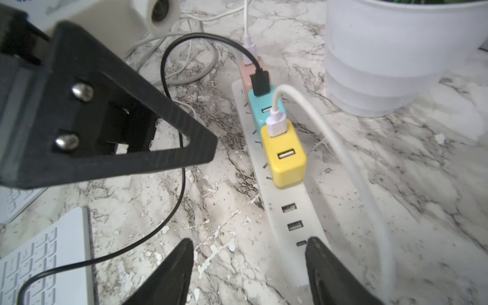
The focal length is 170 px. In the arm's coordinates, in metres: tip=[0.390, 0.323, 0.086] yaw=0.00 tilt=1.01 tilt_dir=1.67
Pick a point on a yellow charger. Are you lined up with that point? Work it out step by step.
Yellow charger: at (286, 155)
Going straight down, the gripper lands at: (259, 254)
Gap right in the image: about 0.028 m
Gap up in the image: about 0.056 m
Image right, in the arm's axes = (cos(yaw), sin(yaw)) = (cos(0.00), sin(0.00)) = (1.000, 0.000)
Image up, in the arm's axes = (-sin(yaw), cos(yaw)) = (0.000, 1.000)
Move = gap right * image right + gap up * image up = 0.028 * (1.000, 0.000) + 0.056 * (0.000, 1.000) = (0.028, 0.056) m
Goal = tip + move = (0.390, 0.323) + (0.028, 0.056) = (0.418, 0.379) m
Distance to move = sqrt(0.028^2 + 0.056^2) = 0.063 m
Lined up (within 0.02 m)? 0.063 >= 0.02, so no
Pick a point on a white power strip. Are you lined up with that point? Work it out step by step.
White power strip: at (304, 208)
Going straight down, the gripper lands at: (259, 254)
Gap right in the image: about 0.042 m
Gap up in the image: about 0.031 m
Image right, in the arm's axes = (cos(yaw), sin(yaw)) = (cos(0.00), sin(0.00)) = (1.000, 0.000)
Image up, in the arm's axes = (-sin(yaw), cos(yaw)) = (0.000, 1.000)
Move = gap right * image right + gap up * image up = 0.042 * (1.000, 0.000) + 0.031 * (0.000, 1.000) = (0.042, 0.031) m
Goal = tip + move = (0.390, 0.323) + (0.042, 0.031) = (0.432, 0.354) m
Distance to move = sqrt(0.042^2 + 0.031^2) = 0.052 m
Lined up (within 0.02 m)? 0.052 >= 0.02, so no
